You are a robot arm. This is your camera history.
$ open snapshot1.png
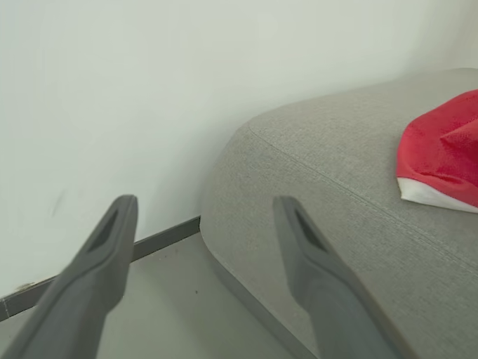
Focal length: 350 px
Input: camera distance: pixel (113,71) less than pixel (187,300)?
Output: Yes.
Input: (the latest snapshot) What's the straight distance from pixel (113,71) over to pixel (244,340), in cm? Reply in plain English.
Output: roughly 46.1 cm
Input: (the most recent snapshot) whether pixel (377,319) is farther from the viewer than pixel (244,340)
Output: No.
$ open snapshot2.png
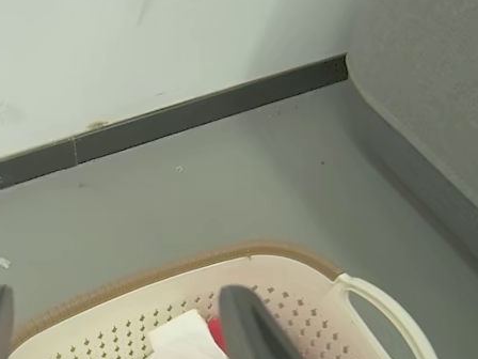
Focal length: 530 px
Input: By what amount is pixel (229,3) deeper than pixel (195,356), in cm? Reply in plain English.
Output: Pixel (229,3) sits 22.9 cm further back.
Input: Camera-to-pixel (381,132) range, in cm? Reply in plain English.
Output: The depth is 61.3 cm.
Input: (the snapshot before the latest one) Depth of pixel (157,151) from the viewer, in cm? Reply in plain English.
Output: Depth: 55.2 cm.
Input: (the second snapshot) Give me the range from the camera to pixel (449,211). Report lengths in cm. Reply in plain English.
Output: Maybe 57.3 cm.
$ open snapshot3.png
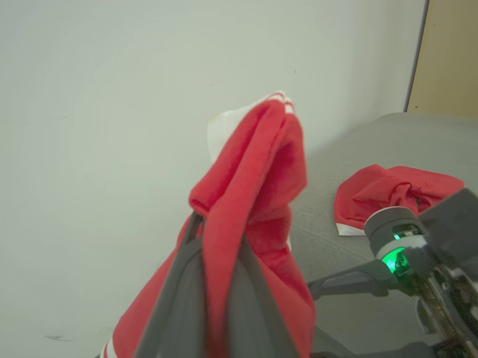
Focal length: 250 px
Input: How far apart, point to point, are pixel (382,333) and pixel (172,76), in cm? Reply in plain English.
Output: roughly 60.9 cm
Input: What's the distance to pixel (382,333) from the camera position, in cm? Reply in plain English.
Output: Somewhere near 42.7 cm.
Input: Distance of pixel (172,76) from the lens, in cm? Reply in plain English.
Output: That's 48.9 cm.
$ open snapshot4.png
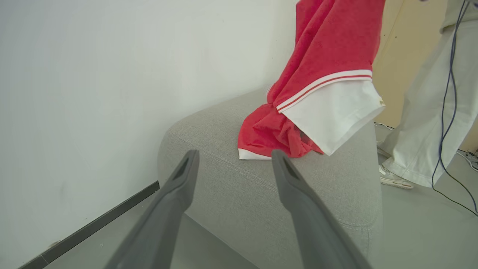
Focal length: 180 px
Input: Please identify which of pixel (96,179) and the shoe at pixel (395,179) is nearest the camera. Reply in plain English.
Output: Closer: pixel (96,179)
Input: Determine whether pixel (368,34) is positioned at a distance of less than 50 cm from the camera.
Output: Yes.
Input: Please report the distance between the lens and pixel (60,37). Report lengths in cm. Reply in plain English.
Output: I'd estimate 31.4 cm.
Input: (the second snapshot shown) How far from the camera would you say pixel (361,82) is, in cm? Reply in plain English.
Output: Depth: 60.2 cm.
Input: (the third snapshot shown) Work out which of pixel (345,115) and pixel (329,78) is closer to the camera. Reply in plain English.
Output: Pixel (329,78), I think.
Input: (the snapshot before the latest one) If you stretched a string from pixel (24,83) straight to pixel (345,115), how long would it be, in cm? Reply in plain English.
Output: It comes to 111.6 cm.
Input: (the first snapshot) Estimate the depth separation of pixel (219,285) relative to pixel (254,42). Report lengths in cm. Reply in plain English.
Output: 9.5 cm farther.
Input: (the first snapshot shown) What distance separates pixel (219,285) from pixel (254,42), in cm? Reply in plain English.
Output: Just about 44.2 cm.
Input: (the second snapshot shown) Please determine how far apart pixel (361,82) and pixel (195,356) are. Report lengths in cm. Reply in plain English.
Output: Just about 35.7 cm.
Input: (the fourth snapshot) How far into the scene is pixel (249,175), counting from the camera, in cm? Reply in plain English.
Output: About 36.7 cm.
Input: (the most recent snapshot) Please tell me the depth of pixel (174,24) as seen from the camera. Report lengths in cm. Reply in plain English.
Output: Around 49.1 cm.
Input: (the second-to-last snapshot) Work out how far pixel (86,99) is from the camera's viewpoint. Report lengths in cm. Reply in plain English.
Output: Somewhere near 39.1 cm.
